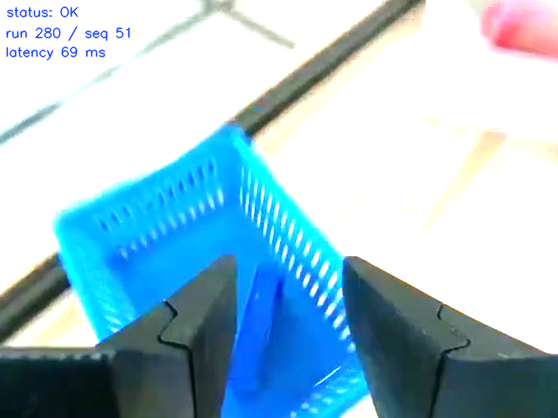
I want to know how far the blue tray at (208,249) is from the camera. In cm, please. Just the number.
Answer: 26.0
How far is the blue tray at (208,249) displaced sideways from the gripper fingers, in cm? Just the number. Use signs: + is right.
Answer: -4.3
